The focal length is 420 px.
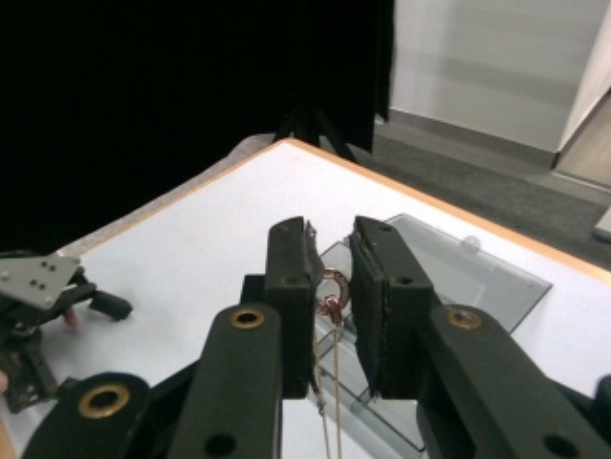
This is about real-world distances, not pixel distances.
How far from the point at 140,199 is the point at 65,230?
9.83 inches

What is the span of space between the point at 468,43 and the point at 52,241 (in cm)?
163.4

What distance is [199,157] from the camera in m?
1.476

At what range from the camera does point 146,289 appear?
1.563ft

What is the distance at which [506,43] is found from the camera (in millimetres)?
1533

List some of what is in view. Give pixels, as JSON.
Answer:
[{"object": "thin necklace", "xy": [331, 293]}]

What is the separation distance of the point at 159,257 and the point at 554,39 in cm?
153.3

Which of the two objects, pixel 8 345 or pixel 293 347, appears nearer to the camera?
pixel 293 347

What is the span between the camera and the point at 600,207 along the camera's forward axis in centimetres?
148.8

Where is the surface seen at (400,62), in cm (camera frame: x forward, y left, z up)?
(188.4, -42.6, 75.6)

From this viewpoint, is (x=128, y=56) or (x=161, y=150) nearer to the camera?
(x=128, y=56)

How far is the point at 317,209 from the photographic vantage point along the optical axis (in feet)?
1.858

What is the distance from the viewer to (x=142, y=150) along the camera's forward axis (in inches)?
50.39

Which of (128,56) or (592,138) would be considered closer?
(128,56)

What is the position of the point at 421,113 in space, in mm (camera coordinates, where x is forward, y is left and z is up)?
(1956, -539, 541)

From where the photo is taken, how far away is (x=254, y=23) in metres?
1.392

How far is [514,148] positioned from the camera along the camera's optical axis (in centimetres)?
172.2

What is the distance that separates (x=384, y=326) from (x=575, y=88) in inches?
68.68
